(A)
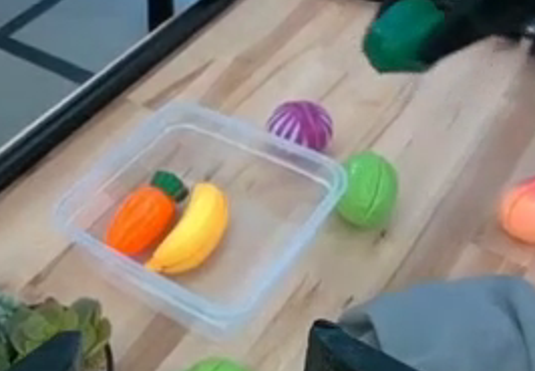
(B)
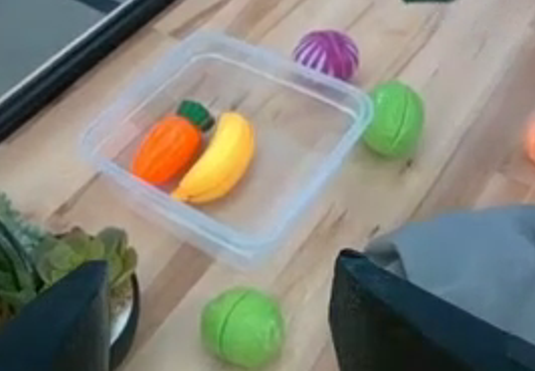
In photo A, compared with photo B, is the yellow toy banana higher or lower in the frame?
lower
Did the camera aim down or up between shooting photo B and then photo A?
up
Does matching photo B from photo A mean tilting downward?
yes
